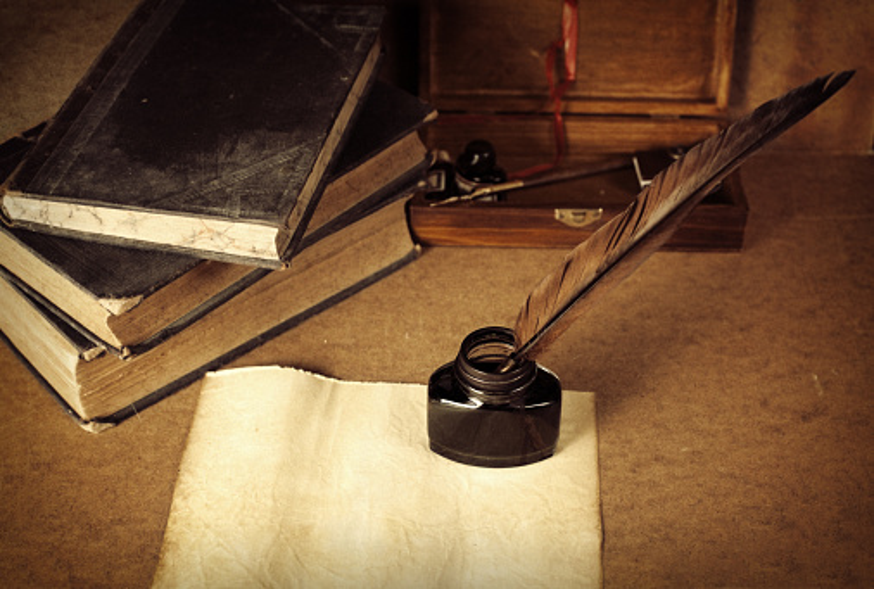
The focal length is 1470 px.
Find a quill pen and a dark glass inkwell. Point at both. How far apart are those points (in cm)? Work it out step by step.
Quill pen: at (653, 220), depth ≈ 62.9 cm
Dark glass inkwell: at (493, 405), depth ≈ 68.7 cm
Difference across the image ≈ 10.7 cm
Depth difference = 68.7 - 62.9 = 5.8 cm
Total distance = √(difference across the image² + depth difference²) = √(10.7² + 5.8²) = 12.2 cm
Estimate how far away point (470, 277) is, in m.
0.832
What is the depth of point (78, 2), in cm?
87.9
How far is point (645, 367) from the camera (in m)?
0.771
